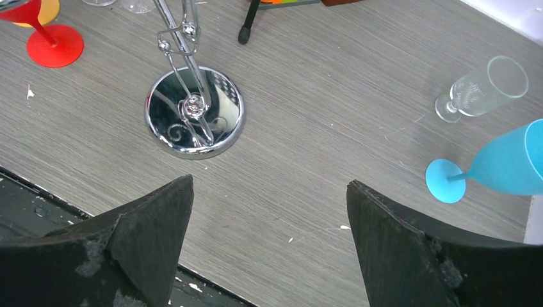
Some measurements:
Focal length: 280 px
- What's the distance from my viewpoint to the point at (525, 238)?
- approximately 463 mm
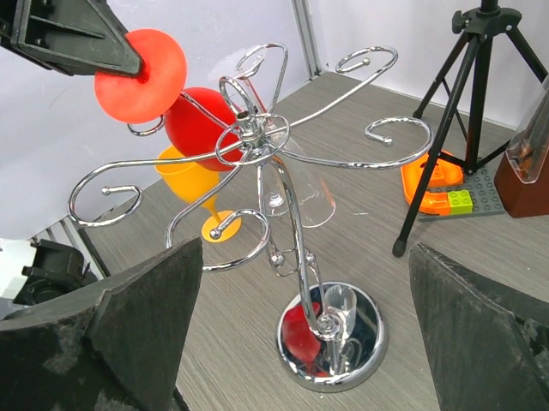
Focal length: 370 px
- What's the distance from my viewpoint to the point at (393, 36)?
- approximately 785 mm
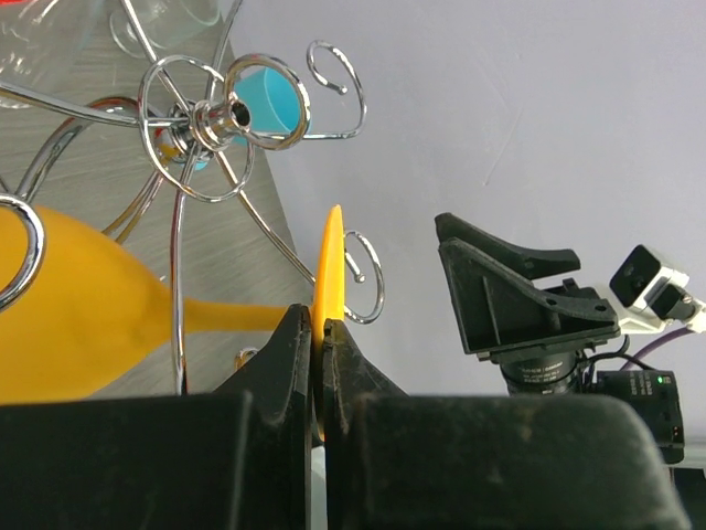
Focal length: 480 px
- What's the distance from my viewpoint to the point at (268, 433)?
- approximately 43 mm
